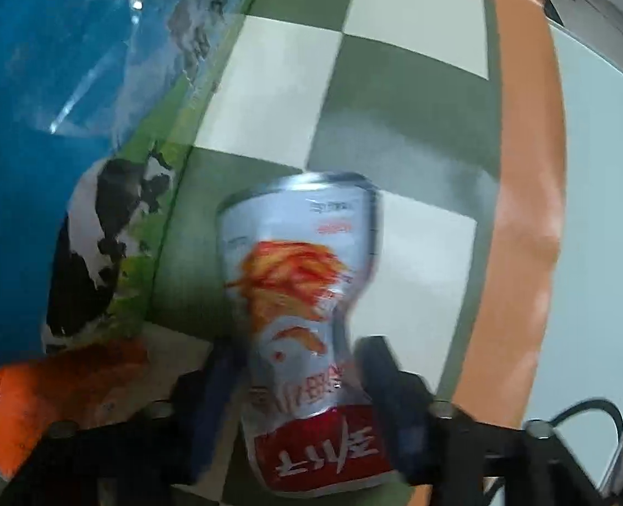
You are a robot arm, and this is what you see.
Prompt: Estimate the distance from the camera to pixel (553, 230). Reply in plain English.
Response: From the look of it, pixel (553, 230) is 0.129 m from the camera.

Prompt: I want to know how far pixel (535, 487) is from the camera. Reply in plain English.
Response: The scene depth at pixel (535, 487) is 0.047 m.

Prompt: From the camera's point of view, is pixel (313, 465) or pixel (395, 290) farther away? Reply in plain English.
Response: Checking pixel (395, 290) against pixel (313, 465), the farther from the camera turns out to be pixel (395, 290).

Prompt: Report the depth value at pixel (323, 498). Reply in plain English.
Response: Pixel (323, 498) is at a depth of 0.121 m.

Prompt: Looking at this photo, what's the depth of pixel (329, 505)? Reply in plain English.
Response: The distance between the lens and pixel (329, 505) is 0.121 m.

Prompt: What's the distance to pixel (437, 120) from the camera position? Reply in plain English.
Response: From where the picture was taken, pixel (437, 120) is about 0.127 m away.

